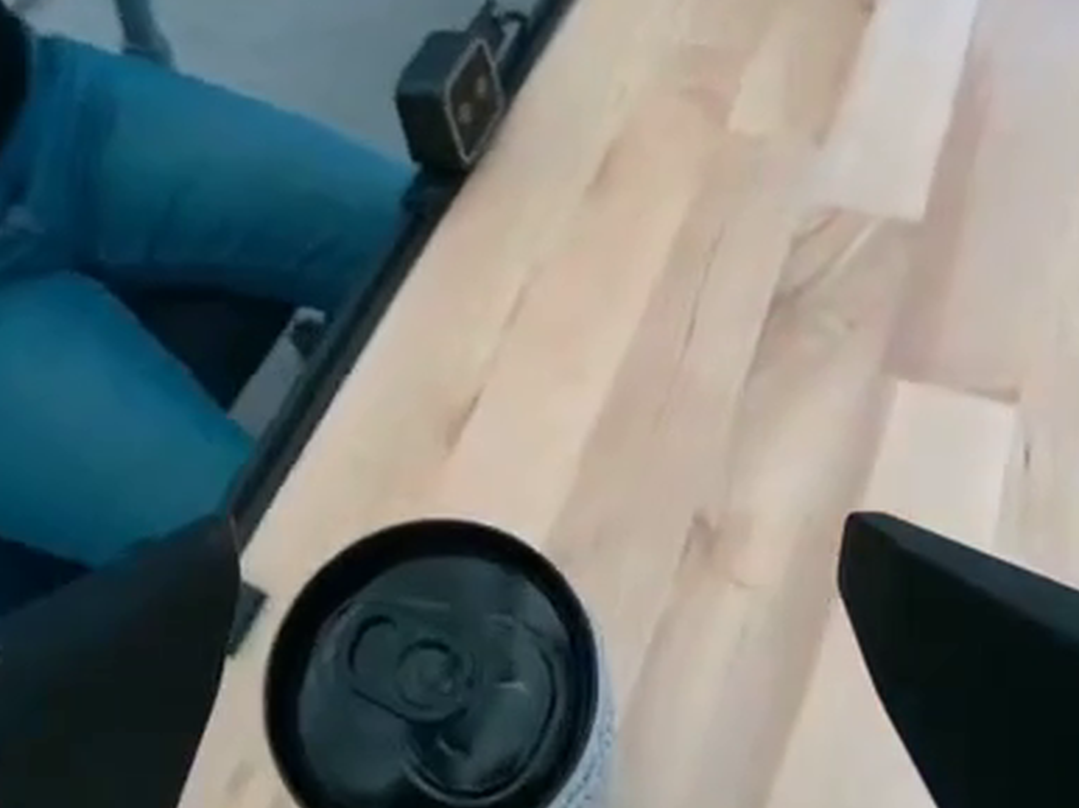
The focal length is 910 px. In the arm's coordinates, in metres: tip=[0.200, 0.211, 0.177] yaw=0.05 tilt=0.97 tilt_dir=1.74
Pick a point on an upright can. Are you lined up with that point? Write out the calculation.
Upright can: pixel (429, 697)
Going straight down, the gripper lands at: (579, 659)
Offset right in the image ≈ -0.023 m
Offset up in the image ≈ -0.006 m
Image right, in the arm's axes = (cos(yaw), sin(yaw)) = (cos(0.05), sin(0.05)) = (0.999, 0.050)
Image up, in the arm's axes = (-sin(yaw), cos(yaw)) = (-0.050, 0.999)
Move = offset right × image right + offset up × image up = -0.023 × (0.999, 0.050) + (-0.006) × (-0.050, 0.999) = (-0.023, -0.007) m
New position = tip + move = (0.200, 0.211) + (-0.023, -0.007) = (0.177, 0.204) m
Distance to move = √((-0.023)² + (-0.007)²) = 0.024 m
Lined up (within 0.02 m)? 0.024 ≥ 0.02, so no
